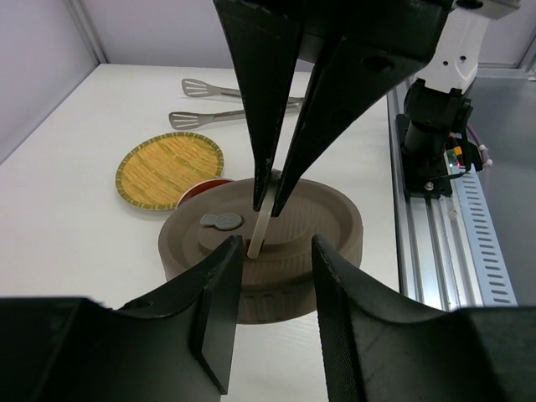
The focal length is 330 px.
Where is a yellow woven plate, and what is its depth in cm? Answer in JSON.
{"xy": [170, 162], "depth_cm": 56.8}
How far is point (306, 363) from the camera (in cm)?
36.1
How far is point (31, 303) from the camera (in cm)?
3.5
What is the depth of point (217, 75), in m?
0.76
